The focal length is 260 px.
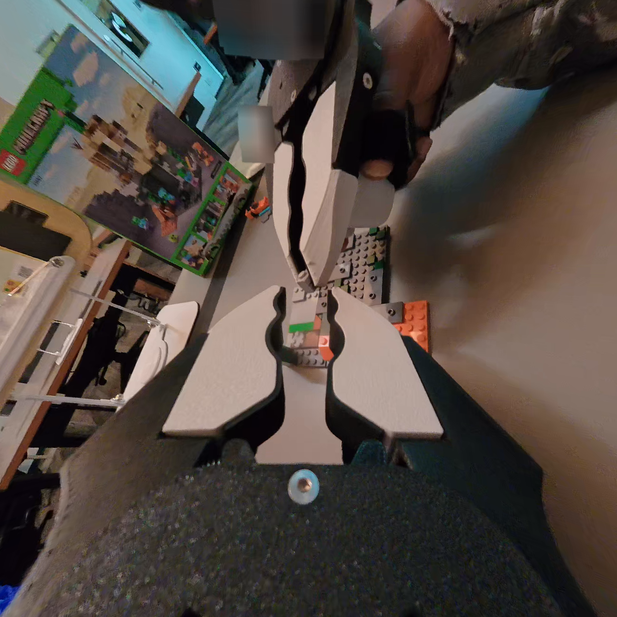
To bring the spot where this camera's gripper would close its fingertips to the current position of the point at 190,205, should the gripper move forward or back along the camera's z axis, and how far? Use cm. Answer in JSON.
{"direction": "forward", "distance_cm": 26.9}

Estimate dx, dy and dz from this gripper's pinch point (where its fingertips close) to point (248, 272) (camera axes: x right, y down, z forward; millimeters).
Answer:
(-82, -41, 219)

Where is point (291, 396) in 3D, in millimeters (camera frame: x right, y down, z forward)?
(-15, 78, 230)

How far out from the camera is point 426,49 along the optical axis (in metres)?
0.13

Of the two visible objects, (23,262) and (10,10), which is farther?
(10,10)

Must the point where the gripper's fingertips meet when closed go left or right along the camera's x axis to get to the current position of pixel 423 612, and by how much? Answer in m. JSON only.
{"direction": "right", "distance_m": 0.017}

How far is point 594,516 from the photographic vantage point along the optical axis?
10.6 centimetres

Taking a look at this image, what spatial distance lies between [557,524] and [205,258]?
46.6cm

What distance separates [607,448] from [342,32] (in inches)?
8.44

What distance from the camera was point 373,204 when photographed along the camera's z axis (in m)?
0.14

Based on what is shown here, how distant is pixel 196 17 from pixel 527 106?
9.06 inches

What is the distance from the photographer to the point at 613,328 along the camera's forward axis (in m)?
0.12

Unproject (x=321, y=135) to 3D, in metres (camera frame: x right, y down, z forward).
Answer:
(0.006, -0.083, 0.124)

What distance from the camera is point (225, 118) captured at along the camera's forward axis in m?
4.12

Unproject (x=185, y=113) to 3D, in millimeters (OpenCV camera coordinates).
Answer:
(-792, -1258, 1668)

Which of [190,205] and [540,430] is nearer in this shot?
[540,430]

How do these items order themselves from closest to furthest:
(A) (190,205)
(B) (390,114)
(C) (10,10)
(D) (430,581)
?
(D) (430,581), (B) (390,114), (A) (190,205), (C) (10,10)

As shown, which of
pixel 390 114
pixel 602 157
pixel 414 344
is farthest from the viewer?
pixel 602 157

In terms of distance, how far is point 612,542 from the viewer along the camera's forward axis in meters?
0.10

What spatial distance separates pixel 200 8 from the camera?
0.13 meters

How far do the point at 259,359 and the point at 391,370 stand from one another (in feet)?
0.14

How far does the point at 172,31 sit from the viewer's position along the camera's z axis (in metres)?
4.55

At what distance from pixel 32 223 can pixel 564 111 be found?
1.789 feet

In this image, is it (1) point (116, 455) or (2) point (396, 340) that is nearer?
(1) point (116, 455)

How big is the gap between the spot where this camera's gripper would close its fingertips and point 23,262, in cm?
38.6

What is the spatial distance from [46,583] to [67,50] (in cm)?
49.2

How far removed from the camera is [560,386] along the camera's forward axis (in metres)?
0.13
